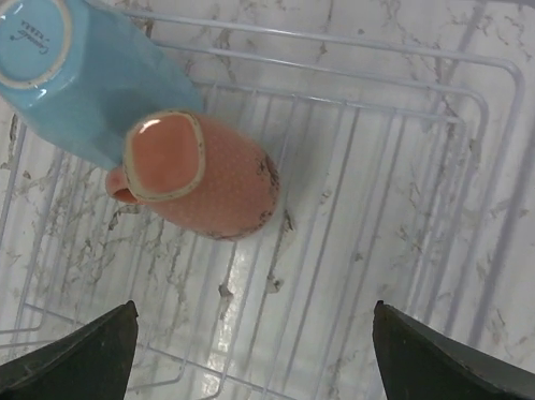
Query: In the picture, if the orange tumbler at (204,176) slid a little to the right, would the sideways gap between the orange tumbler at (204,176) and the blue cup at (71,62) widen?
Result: yes
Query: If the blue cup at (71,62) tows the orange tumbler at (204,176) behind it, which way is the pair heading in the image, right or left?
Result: left
